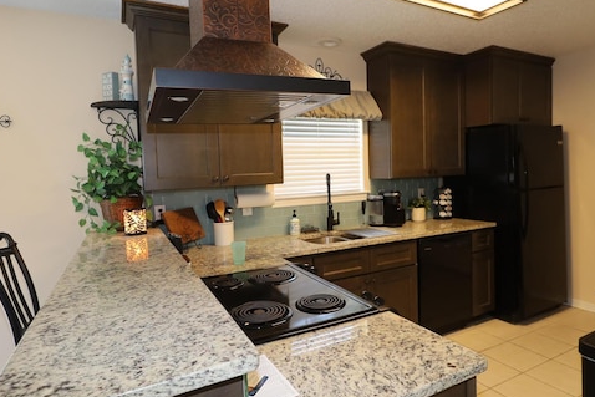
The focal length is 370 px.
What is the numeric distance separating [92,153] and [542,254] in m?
3.78

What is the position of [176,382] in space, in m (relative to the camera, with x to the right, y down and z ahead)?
(-0.18, 0.28, 0.56)

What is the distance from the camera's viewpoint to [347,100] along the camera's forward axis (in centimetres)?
316

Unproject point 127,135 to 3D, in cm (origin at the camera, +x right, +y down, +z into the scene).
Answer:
(-118, -44, 257)

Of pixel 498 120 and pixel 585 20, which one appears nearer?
pixel 585 20

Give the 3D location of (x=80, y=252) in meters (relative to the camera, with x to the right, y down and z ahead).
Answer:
(-1.00, 0.25, 1.71)

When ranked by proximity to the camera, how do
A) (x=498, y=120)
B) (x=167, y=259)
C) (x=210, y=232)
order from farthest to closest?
(x=498, y=120)
(x=210, y=232)
(x=167, y=259)

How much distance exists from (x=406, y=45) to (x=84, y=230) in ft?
9.65

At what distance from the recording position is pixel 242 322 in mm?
1299

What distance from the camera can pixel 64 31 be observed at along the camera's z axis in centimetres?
241

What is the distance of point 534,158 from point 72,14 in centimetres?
383

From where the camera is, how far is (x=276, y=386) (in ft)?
2.98

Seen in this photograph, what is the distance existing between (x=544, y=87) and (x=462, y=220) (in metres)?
1.66

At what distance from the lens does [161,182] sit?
2.39 metres

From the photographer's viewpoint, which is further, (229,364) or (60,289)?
(60,289)

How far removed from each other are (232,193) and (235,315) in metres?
1.66

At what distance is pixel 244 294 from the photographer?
167cm

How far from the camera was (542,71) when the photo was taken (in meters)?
3.68

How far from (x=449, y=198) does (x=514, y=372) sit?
5.46 feet

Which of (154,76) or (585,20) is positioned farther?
(585,20)

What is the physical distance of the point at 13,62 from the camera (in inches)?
90.7

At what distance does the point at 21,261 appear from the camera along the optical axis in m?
1.69

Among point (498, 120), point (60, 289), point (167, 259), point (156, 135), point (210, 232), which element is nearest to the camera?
point (60, 289)
